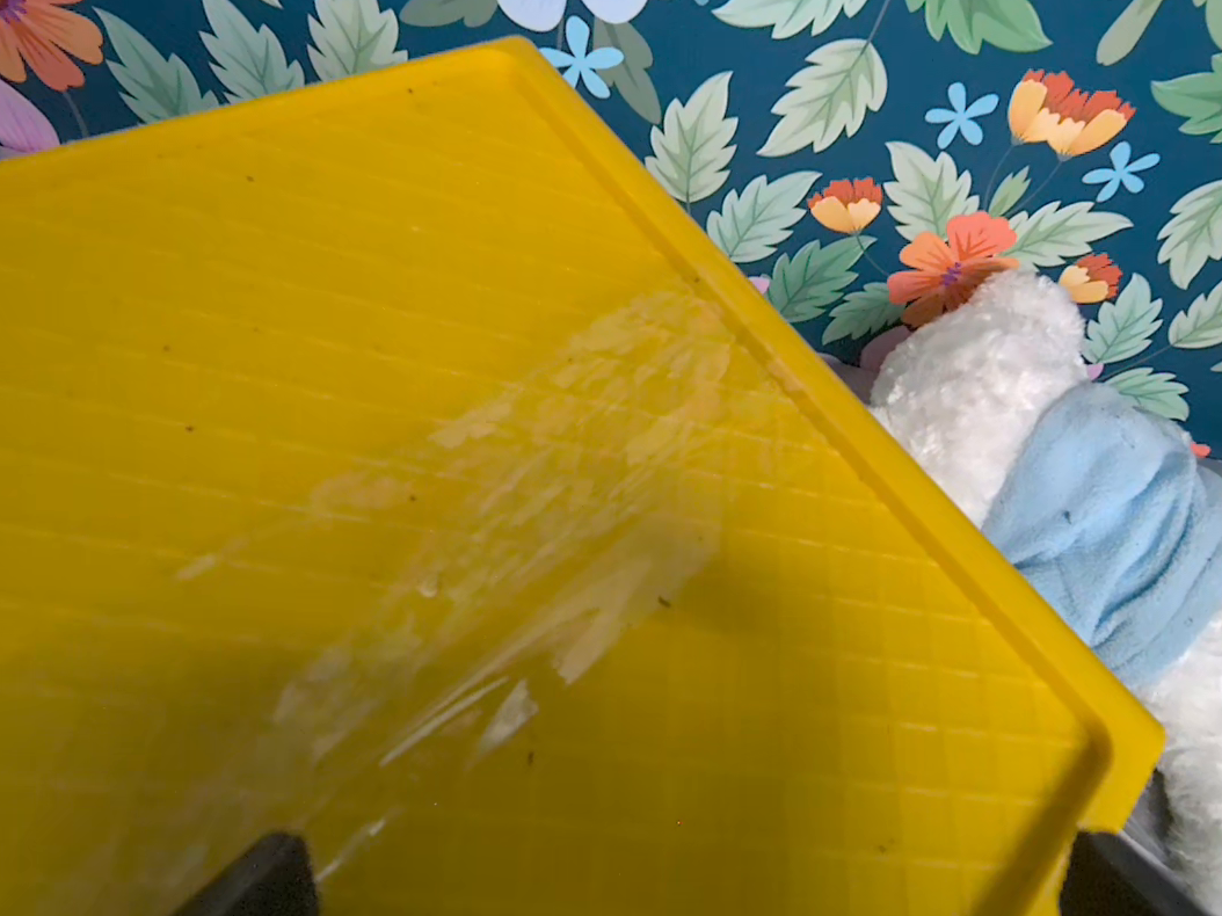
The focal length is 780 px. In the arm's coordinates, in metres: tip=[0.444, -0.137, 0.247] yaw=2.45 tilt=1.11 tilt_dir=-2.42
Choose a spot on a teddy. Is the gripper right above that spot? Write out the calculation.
Teddy: at (1077, 478)
Where the gripper would land: (679, 883)
Error right in the picture ≈ 0.230 m
Error up in the picture ≈ 0.180 m
Picture right, in the arm's axes = (cos(yaw), sin(yaw)) = (cos(2.45), sin(2.45)) = (-0.770, 0.638)
Picture up, in the arm's axes = (-sin(yaw), cos(yaw)) = (-0.638, -0.770)
Move = error right × picture right + error up × picture up = 0.230 × (-0.770, 0.638) + 0.180 × (-0.638, -0.770) = (-0.292, 0.008) m
Target = tip + move = (0.444, -0.137) + (-0.292, 0.008) = (0.152, -0.129) m
Length of the move = √((-0.292)² + 0.008²) = 0.292 m
Lined up (within 0.02 m)? 0.292 ≥ 0.02, so no
